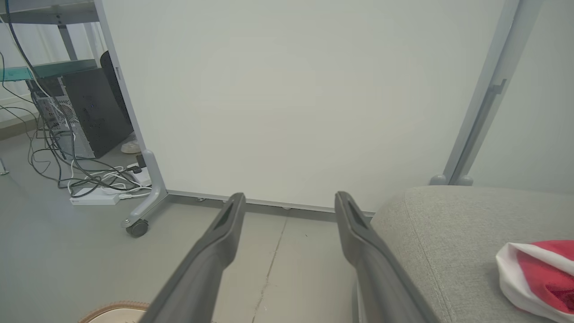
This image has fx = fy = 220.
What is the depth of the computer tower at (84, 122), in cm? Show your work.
True span ≈ 44.2 cm
Opposite edges: (68, 73), (97, 158)
Span in pixels = √((97 - 68)² + (158 - 73)²) = 90 px
Distance from the camera = focal length × true span / span in pixels = 220 × 44.2 / 90 = 108.0 cm
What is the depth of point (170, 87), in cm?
61.2
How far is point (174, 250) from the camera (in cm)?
65.6
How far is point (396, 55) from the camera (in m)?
0.493
